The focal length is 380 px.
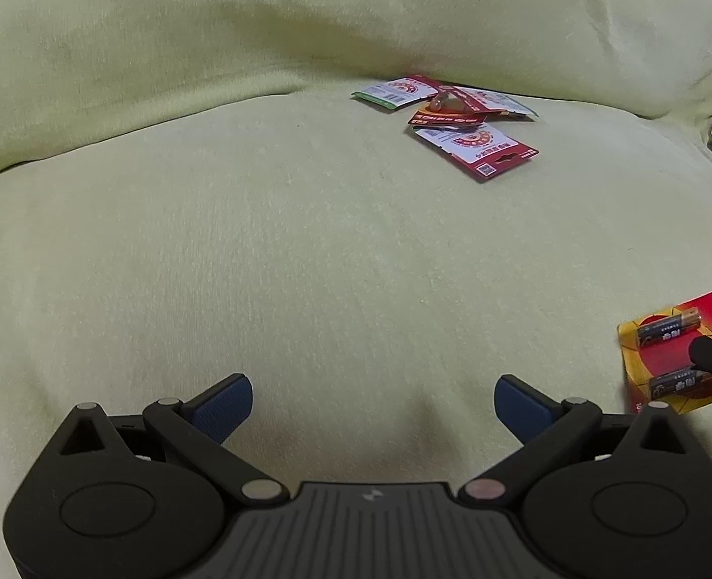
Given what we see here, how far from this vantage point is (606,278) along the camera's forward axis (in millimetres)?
258

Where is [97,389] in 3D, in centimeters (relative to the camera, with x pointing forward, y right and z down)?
(18.8, -16.3, 6.2)

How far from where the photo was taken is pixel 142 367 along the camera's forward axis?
0.667 ft

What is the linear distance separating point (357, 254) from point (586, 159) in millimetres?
325

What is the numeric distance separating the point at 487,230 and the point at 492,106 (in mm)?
214

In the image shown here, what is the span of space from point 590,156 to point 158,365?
0.50 m

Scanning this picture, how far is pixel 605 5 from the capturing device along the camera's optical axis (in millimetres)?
372

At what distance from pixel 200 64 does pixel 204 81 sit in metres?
0.03

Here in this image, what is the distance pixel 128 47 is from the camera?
353 millimetres

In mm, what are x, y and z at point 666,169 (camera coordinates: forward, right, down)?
(396, 462, -183)

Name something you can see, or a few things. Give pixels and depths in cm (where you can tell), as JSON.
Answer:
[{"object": "card", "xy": [667, 352]}, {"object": "yellow-green cushioned seat", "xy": [321, 262], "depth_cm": 26.7}]

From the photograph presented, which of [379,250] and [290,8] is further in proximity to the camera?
[290,8]

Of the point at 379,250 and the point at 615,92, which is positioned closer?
the point at 379,250

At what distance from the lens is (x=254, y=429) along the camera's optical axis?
0.606 feet

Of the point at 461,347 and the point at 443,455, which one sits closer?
the point at 443,455

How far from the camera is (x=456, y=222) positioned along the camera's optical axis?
0.30 m

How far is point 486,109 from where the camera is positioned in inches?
15.29

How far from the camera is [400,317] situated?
0.24 m
